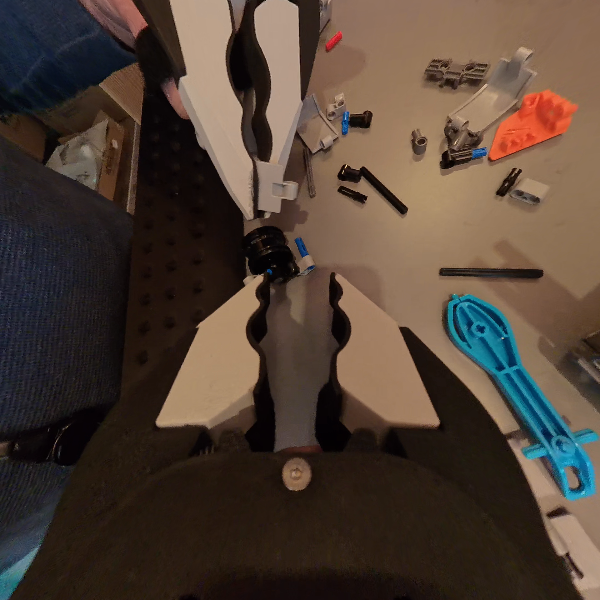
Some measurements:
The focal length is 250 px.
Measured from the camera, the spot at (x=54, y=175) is 20 centimetres away.
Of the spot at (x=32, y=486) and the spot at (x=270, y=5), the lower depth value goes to the spot at (x=270, y=5).
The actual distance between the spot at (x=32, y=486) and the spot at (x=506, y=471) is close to 23 centimetres.
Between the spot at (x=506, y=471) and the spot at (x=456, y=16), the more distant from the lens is the spot at (x=456, y=16).
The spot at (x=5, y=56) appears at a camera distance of 19 centimetres.
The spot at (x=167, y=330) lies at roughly 18 centimetres from the camera.
